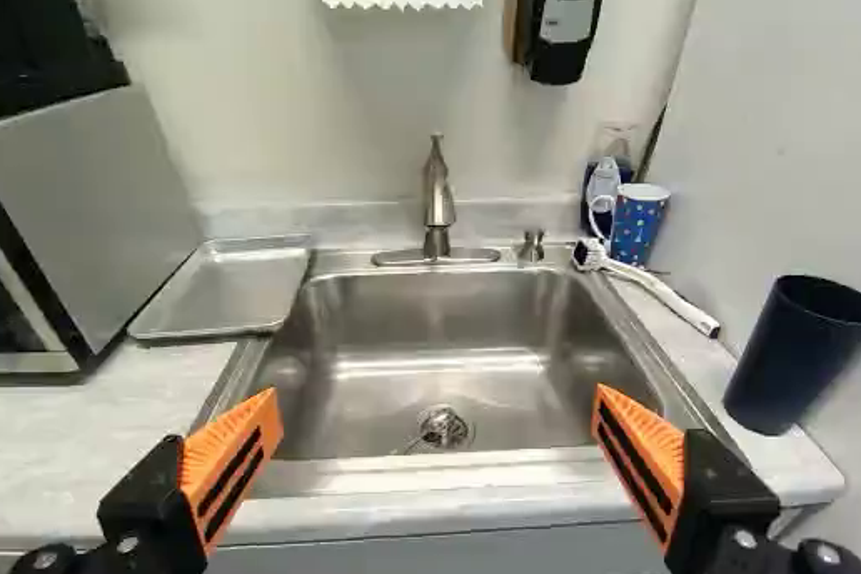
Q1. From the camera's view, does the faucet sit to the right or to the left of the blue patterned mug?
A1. left

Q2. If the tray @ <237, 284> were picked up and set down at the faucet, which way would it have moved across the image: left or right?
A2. right

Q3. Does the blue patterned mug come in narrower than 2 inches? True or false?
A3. false

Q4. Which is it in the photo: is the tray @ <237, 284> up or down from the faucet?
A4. down

